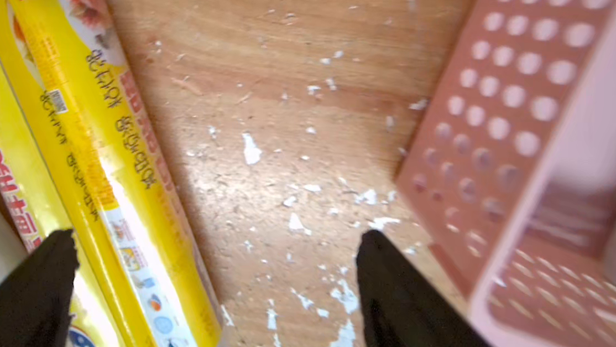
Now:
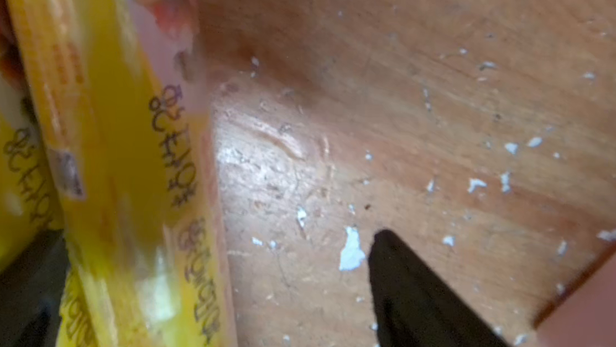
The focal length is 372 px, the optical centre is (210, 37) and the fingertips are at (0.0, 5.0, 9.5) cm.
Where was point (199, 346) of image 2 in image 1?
[141, 189]
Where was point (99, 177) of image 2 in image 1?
[70, 98]
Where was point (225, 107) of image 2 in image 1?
[149, 73]
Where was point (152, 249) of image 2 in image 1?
[101, 131]
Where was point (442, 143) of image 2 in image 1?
[281, 67]
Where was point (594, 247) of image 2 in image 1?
[411, 116]
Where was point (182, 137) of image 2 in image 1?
[107, 74]
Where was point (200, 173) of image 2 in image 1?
[122, 93]
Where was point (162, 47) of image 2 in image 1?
[87, 33]
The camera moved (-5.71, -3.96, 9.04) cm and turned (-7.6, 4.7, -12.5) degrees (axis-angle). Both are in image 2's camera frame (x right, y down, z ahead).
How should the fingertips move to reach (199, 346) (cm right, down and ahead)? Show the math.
Match in image 1: (141, 189)
Lens distortion: small
Corrected for the turn = (141, 189) rotated by (7.6, -4.7, 12.5) degrees = (87, 116)
Shift in y = 116 − 346 = -230 px
Pixels from centre = 116 − 37 = 79 px
Depth = (focal length × move down − pixels from centre × move ahead) / shift = (372 × (-3.96) − 79 × 9.04) / (-230) = (-1473.12 − 714.16) / (-230) = -2187.28 / (-230) = 9.5 cm
Right of the camera ≈ -0.3 cm
Down from the camera ≈ 7.4 cm
From the fingertips = (right, down, depth) − fingertips = (-0.3, 7.4, 9.5) − (0.0, 5.0, 9.5) = (-0.3, 2.4, 0.0) cm
Between the fingers? no
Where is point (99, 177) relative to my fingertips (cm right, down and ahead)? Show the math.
Match in image 1: (70, 98)
Lens distortion: small
Corrected for the turn = (70, 98) rotated by (7.6, -4.7, 12.5) degrees = (30, 14)
Shift in y = 14 − 177 = -163 px
Pixels from centre = 14 − 37 = -23 px
Depth = (focal length × move down − pixels from centre × move ahead) / shift = (372 × (-3.96) − (-23) × 9.04) / (-163) = (-1473.12 − (-207.92)) / (-163) = -1265.2 / (-163) = 7.8 cm
Right of the camera ≈ -2.3 cm
Down from the camera ≈ 2.7 cm
From the fingertips = (right, down, depth) − fingertips = (-2.3, 2.7, 7.8) − (0.0, 5.0, 9.5) = (-2.3, -2.3, -1.7) cm
Between the fingers? no
